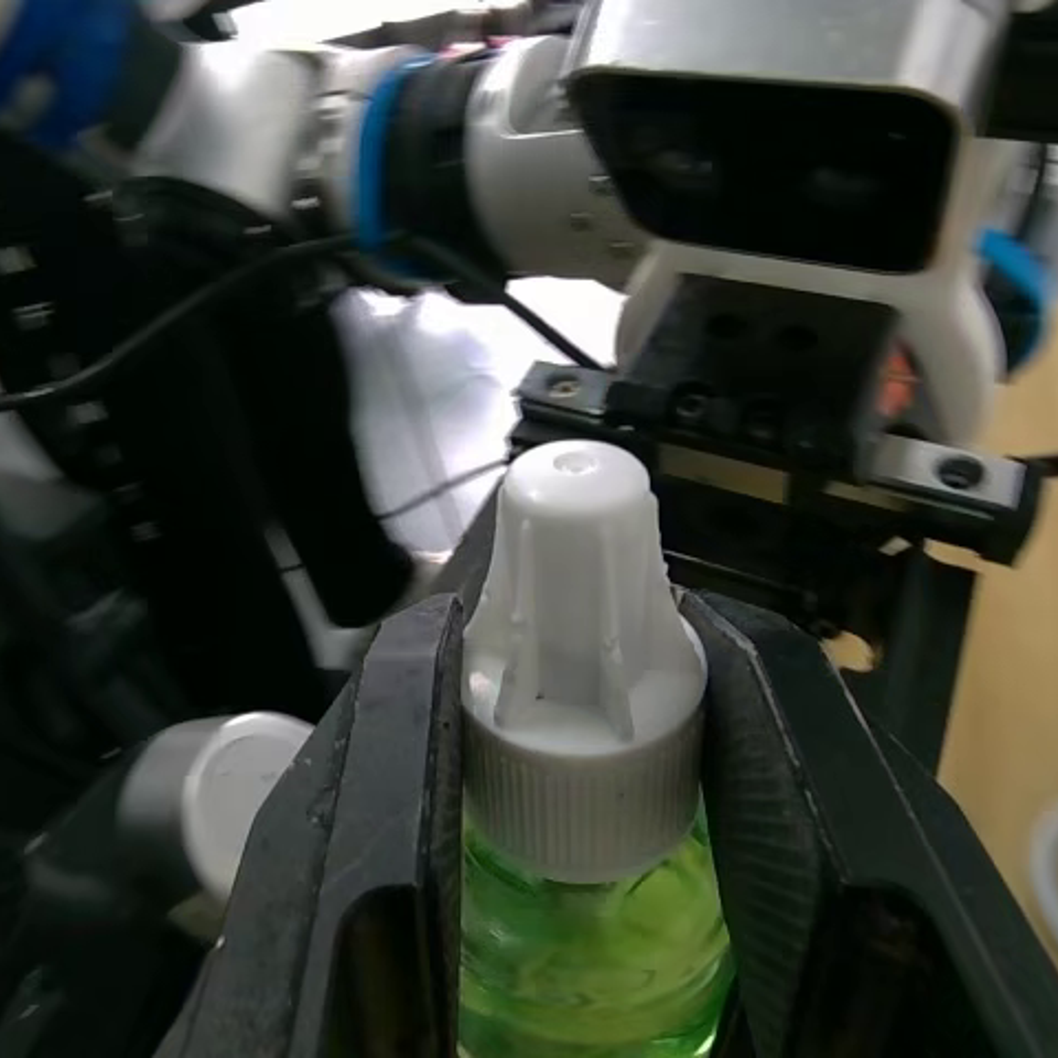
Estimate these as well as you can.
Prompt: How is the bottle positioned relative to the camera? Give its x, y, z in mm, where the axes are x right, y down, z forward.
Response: (10, 46, 94)

